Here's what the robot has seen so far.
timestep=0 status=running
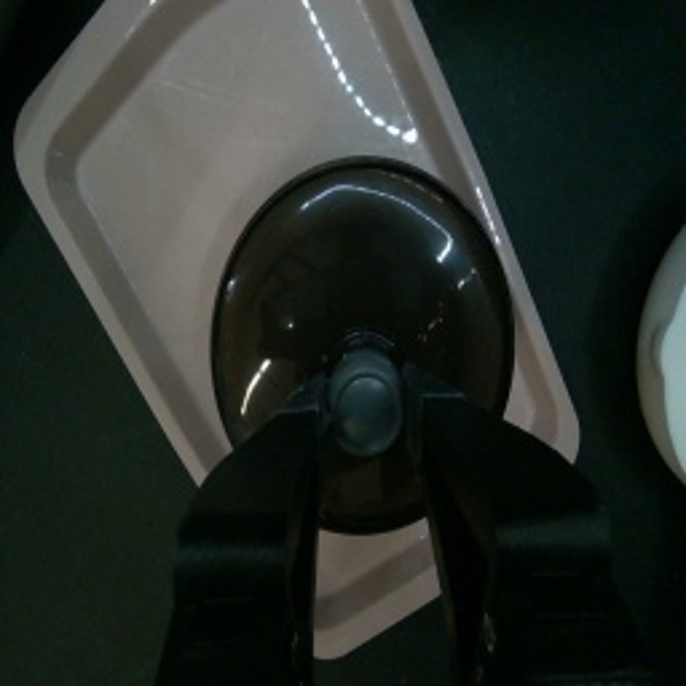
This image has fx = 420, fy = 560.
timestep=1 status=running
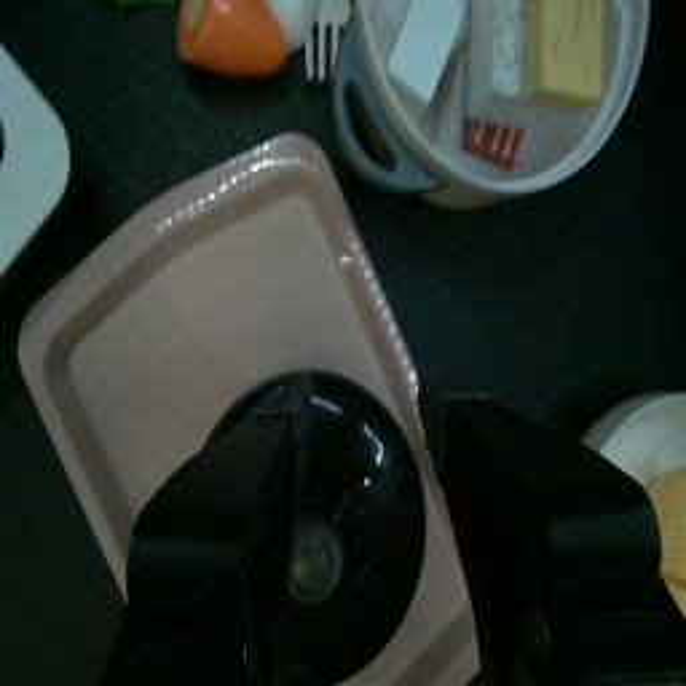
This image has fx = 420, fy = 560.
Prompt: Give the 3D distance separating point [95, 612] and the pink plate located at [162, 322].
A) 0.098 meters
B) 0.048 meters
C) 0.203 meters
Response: A

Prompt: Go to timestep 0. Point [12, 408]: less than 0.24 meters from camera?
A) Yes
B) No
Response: A

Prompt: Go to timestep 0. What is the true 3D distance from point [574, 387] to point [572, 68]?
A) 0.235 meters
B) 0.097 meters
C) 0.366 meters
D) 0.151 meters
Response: B

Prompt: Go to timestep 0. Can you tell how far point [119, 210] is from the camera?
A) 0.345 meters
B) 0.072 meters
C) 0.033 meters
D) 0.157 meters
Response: D

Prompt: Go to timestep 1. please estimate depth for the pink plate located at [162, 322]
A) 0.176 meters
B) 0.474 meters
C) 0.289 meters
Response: A

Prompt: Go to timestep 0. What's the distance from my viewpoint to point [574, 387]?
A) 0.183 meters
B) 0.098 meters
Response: A

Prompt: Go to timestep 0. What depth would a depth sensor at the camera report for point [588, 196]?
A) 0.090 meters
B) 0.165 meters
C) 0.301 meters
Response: B

